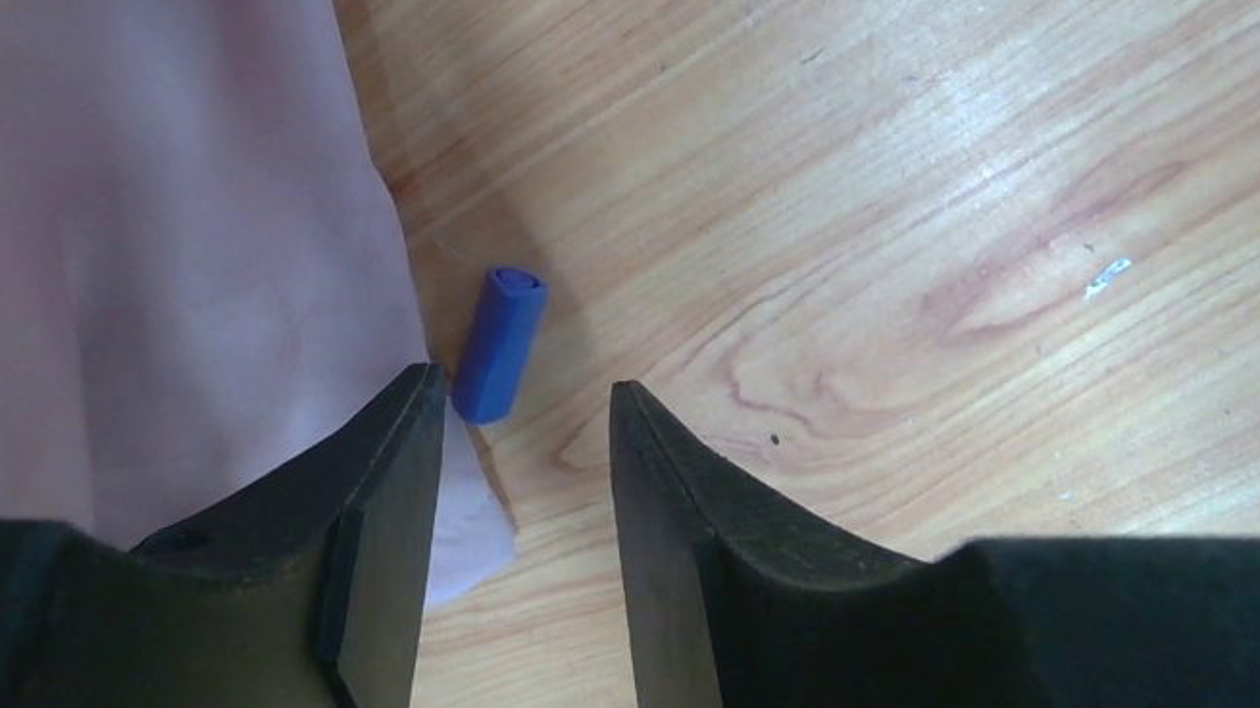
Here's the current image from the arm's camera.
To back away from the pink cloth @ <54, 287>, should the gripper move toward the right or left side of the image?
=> right
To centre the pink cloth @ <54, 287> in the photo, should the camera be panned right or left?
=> left
